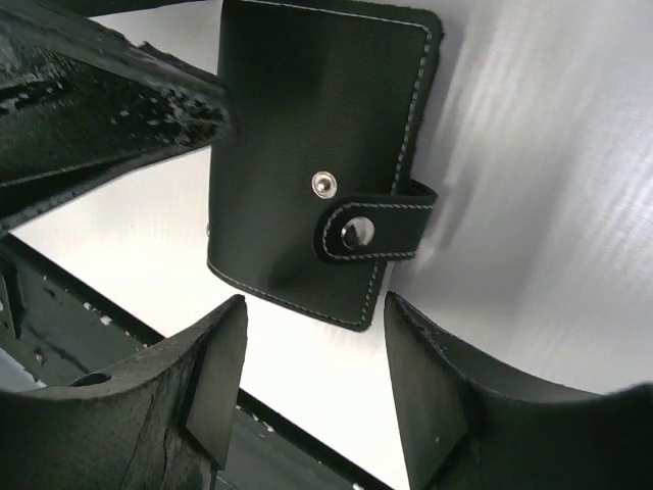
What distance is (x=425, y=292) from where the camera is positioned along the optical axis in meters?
0.14

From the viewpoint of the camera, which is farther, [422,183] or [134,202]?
[134,202]

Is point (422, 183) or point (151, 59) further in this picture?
point (422, 183)

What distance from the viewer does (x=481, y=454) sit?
6.2cm

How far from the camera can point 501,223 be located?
12.4 centimetres

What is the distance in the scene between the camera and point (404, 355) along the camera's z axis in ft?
0.38

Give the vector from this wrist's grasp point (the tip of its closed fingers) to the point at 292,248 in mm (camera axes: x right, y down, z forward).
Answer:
(-9, -20, -3)

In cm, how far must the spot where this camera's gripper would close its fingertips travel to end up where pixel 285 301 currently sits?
1.4

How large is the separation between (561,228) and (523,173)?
2.0 cm

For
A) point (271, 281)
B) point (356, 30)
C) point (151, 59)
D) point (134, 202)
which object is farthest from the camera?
point (134, 202)

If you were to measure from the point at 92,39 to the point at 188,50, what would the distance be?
94 millimetres

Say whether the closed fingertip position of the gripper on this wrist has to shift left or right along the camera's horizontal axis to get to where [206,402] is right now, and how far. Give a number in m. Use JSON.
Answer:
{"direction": "left", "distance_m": 0.025}

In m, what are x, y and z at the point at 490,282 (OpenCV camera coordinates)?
(0.054, 0.011, 0.132)

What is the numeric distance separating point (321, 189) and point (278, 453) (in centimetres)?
15.9

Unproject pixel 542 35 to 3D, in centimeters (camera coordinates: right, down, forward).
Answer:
(5.7, -5.6, 10.4)

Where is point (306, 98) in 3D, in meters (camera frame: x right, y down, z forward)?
(-0.006, -0.047, 0.124)

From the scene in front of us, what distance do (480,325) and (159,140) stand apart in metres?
0.12

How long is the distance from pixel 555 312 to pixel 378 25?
102mm

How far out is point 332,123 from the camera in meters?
0.12

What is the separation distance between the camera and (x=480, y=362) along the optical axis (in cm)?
8.6

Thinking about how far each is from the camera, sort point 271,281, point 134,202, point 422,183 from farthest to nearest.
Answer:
1. point 134,202
2. point 271,281
3. point 422,183

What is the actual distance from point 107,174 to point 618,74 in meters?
0.13

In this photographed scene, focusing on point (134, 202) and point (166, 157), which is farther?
point (134, 202)

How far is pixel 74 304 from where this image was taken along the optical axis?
27.0cm

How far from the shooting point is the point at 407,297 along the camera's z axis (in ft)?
0.49

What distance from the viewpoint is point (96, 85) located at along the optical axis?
0.08 metres

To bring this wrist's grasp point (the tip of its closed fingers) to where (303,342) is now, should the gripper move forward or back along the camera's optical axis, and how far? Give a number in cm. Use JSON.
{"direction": "forward", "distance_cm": 3.3}
